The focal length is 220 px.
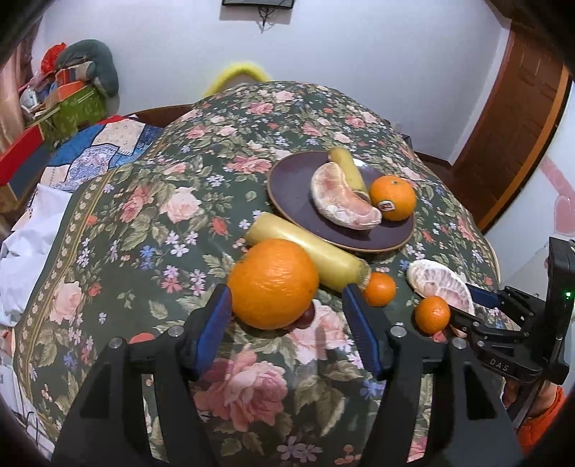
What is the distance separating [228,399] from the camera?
0.108 meters

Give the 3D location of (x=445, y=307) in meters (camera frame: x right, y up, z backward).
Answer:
(0.146, -0.071, -0.159)

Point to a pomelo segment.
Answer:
(440, 283)

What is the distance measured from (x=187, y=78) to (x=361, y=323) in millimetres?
1540

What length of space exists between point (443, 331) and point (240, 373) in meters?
0.197

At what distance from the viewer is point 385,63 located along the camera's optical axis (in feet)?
3.597

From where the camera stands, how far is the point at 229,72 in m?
1.067

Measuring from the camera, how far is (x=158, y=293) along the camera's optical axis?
0.146 m

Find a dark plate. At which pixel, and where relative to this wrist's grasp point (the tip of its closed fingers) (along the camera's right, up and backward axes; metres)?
(288, 181), offset (0.000, 0.097, -0.142)

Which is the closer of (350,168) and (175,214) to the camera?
(175,214)

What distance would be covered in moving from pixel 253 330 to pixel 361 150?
0.403m

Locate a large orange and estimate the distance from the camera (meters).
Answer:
[273, 283], 0.127 meters

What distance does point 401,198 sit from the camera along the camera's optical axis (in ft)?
0.751

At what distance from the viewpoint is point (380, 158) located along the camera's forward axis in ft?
1.277

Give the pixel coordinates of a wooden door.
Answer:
[510,136]

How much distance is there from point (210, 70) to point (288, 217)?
137.2 cm

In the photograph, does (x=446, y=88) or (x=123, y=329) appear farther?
(x=446, y=88)

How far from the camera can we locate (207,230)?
0.200 metres

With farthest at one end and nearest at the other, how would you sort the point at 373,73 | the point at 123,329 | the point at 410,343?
the point at 373,73 > the point at 123,329 > the point at 410,343

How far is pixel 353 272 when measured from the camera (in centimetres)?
17.7

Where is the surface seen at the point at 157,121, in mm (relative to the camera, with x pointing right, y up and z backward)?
(-525, 444, -691)
